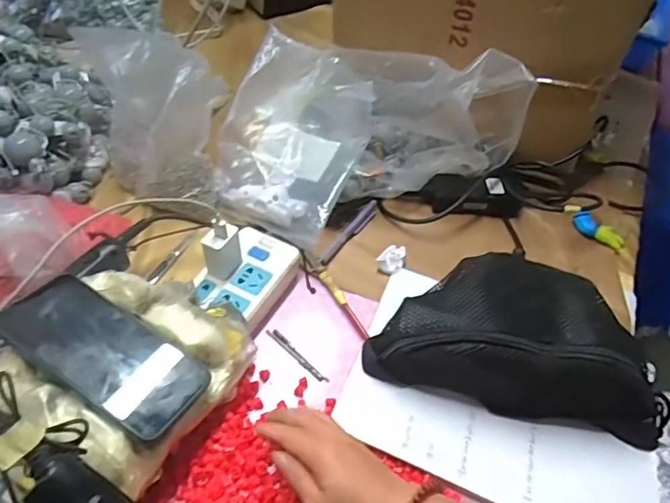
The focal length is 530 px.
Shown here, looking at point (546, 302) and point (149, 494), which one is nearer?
point (149, 494)

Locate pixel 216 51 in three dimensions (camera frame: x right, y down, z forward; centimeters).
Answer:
(-24.5, -41.3, 109.5)

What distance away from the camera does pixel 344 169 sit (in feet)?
2.119

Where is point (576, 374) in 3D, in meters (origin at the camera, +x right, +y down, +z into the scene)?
(0.221, 0.113, 0.487)

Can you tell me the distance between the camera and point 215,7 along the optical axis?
1.167 m

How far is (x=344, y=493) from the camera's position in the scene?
1.216 ft

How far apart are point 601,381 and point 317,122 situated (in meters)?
0.457

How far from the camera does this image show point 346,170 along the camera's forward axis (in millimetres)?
640

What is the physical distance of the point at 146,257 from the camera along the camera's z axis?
0.618 meters

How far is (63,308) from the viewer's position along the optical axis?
17.54 inches

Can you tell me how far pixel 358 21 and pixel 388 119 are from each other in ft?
0.522

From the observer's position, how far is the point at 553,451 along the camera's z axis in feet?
1.603

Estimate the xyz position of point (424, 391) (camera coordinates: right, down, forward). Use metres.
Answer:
(0.088, 0.137, 0.522)

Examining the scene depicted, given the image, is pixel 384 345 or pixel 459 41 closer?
pixel 384 345

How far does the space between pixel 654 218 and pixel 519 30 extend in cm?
126.3

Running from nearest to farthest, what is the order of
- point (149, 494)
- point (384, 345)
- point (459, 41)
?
point (149, 494)
point (384, 345)
point (459, 41)

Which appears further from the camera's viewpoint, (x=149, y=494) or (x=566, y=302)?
(x=566, y=302)

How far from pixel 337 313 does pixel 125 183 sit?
1.109 ft

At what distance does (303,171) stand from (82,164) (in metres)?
0.287

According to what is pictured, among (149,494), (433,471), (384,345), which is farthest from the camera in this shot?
(384,345)

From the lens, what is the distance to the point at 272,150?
27.23 inches

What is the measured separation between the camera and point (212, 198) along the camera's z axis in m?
0.686

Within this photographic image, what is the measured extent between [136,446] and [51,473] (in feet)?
0.298
